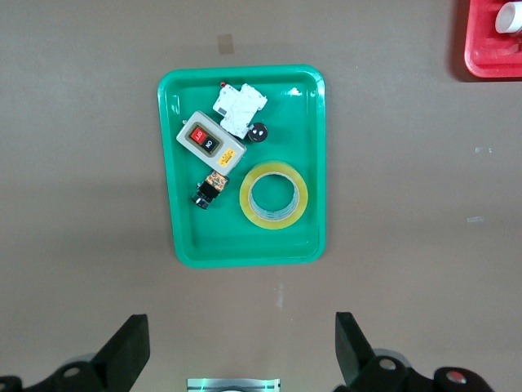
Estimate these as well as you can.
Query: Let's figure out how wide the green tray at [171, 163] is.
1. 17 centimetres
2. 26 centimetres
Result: 2
